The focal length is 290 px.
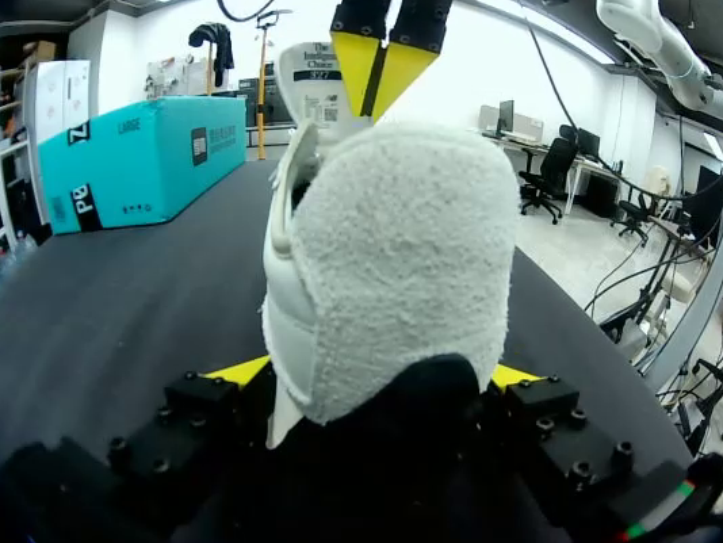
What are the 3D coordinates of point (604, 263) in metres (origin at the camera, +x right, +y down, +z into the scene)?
(2.196, -0.051, 1.888)

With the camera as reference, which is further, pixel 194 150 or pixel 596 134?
pixel 596 134

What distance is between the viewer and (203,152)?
376 millimetres

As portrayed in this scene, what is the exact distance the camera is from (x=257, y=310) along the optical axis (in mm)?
176

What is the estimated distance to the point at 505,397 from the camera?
0.234ft

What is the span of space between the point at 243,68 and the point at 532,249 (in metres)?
3.156

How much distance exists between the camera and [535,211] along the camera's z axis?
9.395 feet

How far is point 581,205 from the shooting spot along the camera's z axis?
327.6 cm

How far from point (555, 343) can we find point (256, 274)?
225mm

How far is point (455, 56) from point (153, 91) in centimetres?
345.4

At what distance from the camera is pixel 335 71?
0.105m

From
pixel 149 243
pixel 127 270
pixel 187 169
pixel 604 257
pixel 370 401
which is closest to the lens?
pixel 370 401

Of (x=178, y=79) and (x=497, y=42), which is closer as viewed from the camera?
(x=178, y=79)

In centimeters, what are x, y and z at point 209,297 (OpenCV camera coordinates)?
(-10.9, 1.9, 18.3)

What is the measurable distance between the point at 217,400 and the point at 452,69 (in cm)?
357.3

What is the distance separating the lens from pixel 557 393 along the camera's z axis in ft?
0.200

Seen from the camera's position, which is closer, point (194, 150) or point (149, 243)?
point (149, 243)

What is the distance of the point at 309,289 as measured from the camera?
59mm

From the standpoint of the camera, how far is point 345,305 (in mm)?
57

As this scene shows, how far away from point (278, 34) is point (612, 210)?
475.2cm

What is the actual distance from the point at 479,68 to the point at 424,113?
969 millimetres

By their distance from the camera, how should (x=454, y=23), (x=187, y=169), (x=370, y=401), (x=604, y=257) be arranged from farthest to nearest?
1. (x=454, y=23)
2. (x=604, y=257)
3. (x=187, y=169)
4. (x=370, y=401)

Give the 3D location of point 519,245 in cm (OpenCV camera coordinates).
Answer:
(126.1, -19.9, 203.2)
